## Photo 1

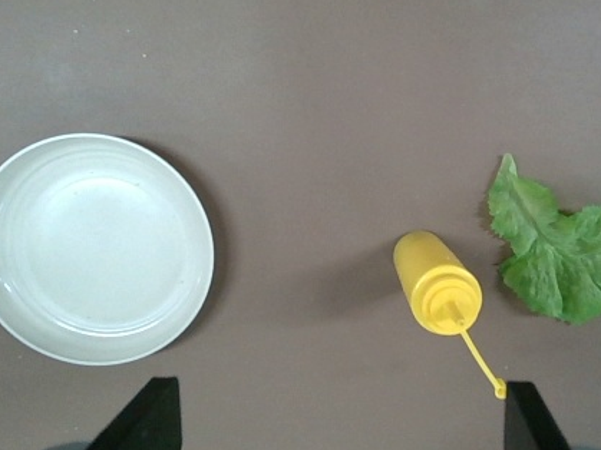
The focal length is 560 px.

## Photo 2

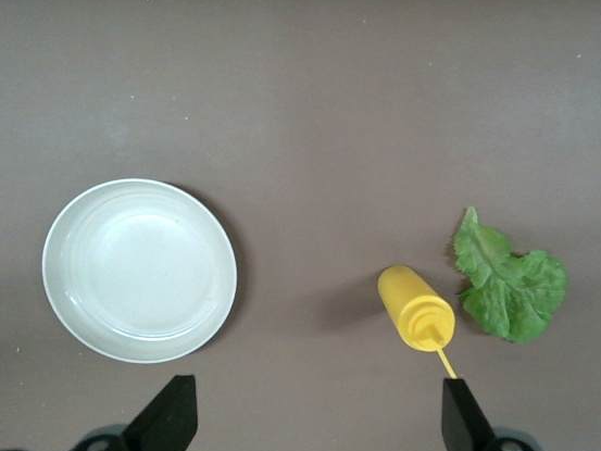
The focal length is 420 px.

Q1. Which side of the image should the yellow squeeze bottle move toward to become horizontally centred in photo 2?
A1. left

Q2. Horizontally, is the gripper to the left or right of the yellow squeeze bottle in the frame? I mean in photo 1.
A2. left

